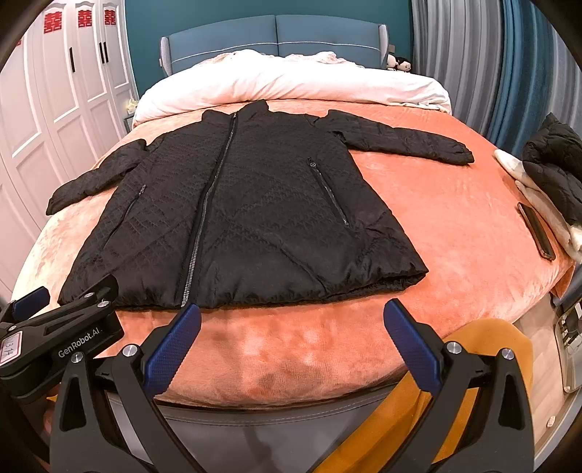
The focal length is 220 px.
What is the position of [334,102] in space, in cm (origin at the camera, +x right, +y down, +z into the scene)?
(19.8, -58.6, 84.5)

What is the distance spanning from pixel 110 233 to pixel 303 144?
429mm

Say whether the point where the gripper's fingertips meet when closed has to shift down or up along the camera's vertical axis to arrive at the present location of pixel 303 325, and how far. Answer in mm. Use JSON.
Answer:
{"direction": "down", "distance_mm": 59}

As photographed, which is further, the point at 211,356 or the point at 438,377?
the point at 211,356

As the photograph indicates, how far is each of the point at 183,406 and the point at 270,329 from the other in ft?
0.534

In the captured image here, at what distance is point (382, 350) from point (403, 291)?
0.078 m

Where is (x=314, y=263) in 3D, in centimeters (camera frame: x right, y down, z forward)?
(2.6, 2.8, 22.9)

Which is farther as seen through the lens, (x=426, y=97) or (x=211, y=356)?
(x=426, y=97)

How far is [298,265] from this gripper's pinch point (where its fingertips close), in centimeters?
10.0

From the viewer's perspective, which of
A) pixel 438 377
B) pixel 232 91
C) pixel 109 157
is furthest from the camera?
pixel 232 91

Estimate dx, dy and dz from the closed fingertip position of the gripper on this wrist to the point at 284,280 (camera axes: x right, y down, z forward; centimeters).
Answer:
(-0.6, 0.8, 9.0)

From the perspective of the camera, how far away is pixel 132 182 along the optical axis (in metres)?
0.408

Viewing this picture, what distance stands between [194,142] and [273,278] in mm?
473

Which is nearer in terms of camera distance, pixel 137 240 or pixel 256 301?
pixel 256 301

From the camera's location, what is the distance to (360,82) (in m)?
0.822

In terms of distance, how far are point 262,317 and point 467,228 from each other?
0.363m

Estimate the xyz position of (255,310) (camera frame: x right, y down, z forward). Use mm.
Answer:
(-37, 82, 237)

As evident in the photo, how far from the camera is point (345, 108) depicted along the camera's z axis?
0.772m

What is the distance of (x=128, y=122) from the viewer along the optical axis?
4.638 ft

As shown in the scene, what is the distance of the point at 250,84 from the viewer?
0.845m

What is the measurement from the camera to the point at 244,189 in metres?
0.340

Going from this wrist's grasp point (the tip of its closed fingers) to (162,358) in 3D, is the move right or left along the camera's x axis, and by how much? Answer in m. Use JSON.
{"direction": "left", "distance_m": 0.051}

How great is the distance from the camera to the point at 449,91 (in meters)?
1.120

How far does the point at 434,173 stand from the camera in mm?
423

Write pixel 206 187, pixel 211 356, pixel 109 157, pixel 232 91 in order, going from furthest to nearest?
pixel 232 91 → pixel 109 157 → pixel 206 187 → pixel 211 356

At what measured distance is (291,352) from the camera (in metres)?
0.206

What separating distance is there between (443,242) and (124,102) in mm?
2371
